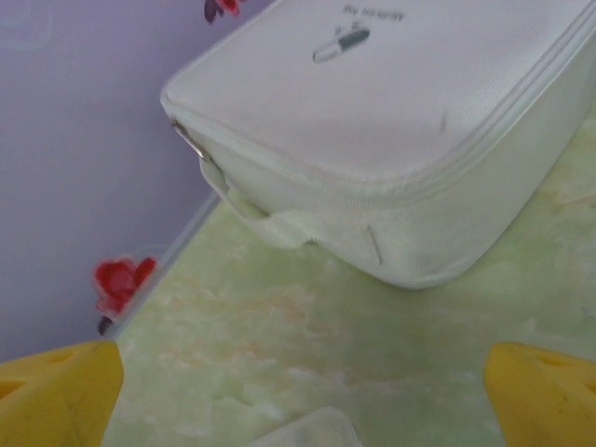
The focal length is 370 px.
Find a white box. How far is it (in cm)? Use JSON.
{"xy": [372, 120], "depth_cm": 17.9}
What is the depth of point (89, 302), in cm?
32.0
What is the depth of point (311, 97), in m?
0.212
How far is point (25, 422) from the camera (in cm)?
6.4
